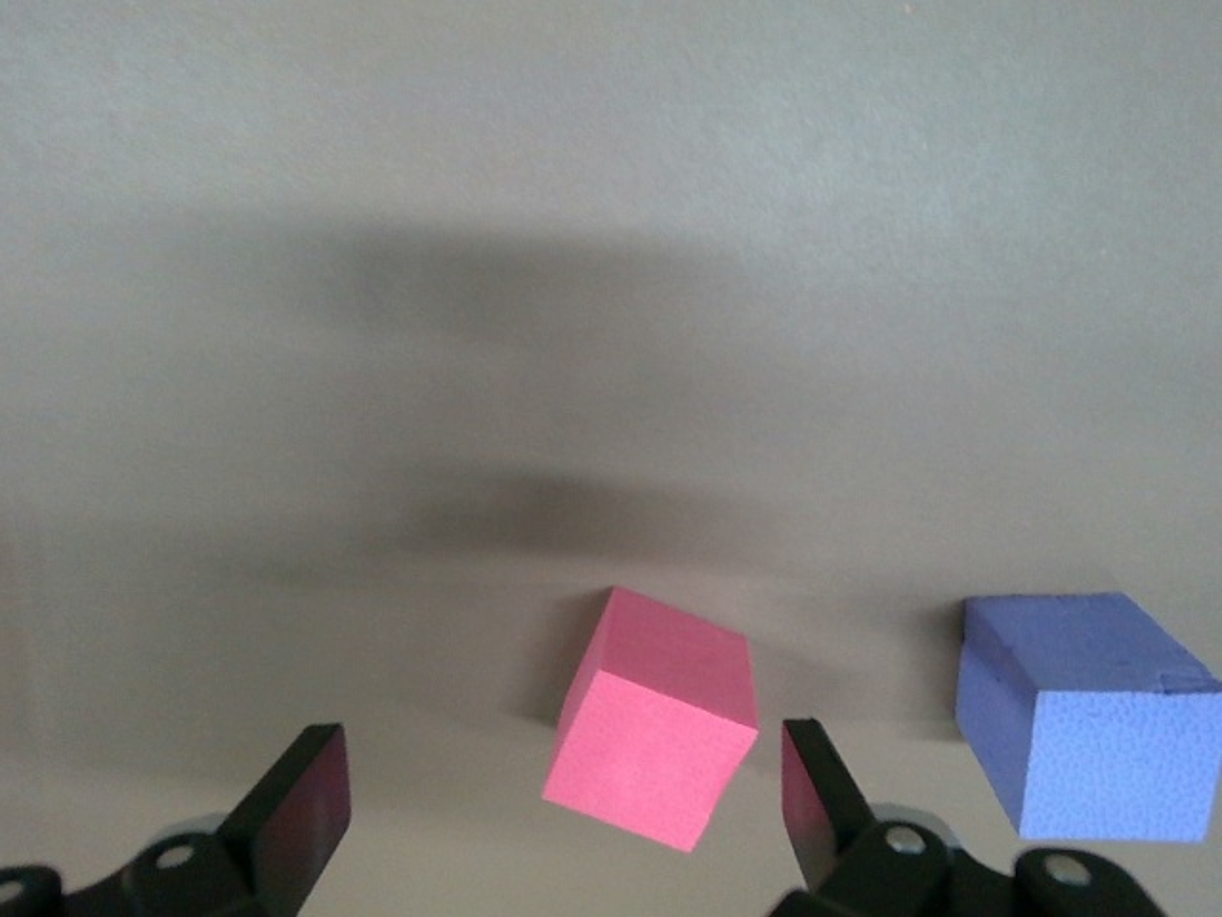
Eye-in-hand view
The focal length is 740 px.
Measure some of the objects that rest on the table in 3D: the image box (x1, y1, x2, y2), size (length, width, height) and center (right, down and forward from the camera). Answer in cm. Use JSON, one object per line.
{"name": "pink cube", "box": [544, 588, 758, 852], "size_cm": [6.4, 6.2, 5.5], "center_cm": [1.4, 9.4, 28.0]}

